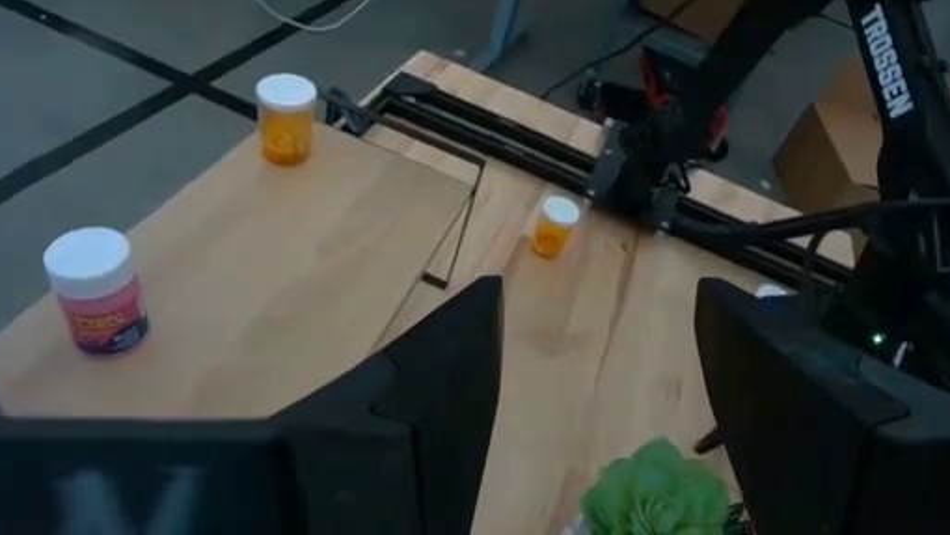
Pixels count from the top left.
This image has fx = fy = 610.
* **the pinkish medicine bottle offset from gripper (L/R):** Left by 261 mm
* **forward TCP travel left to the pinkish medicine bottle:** 195 mm
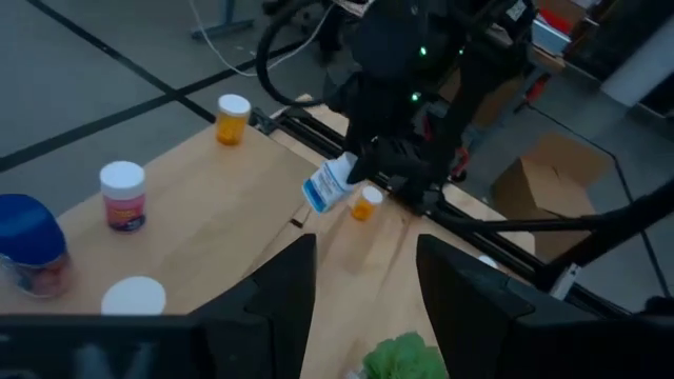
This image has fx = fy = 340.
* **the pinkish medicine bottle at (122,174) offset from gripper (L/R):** Left by 225 mm
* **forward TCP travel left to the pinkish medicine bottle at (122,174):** 223 mm
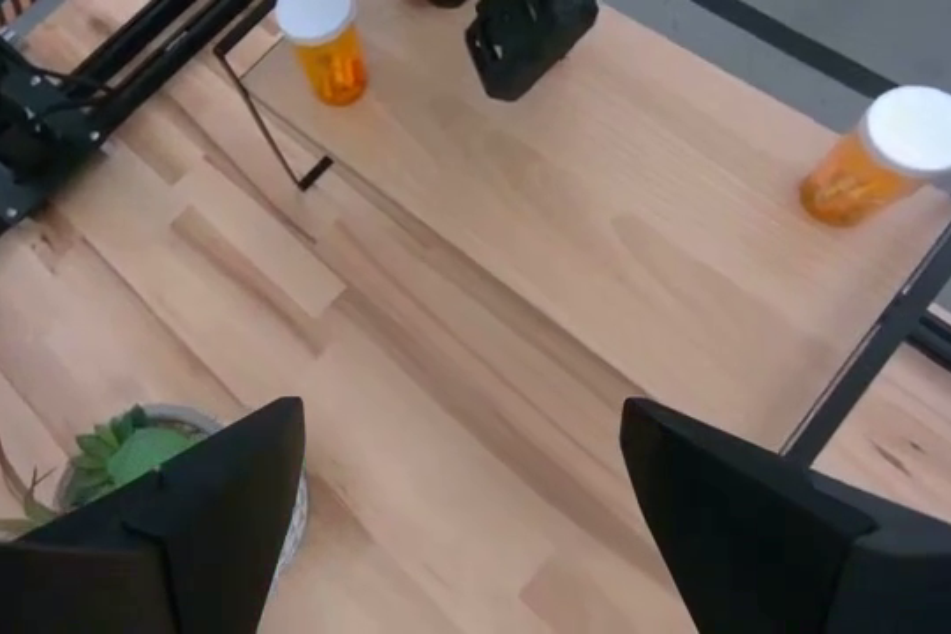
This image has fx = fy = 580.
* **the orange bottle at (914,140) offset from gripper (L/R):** Right by 219 mm
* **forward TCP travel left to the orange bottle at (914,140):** 178 mm
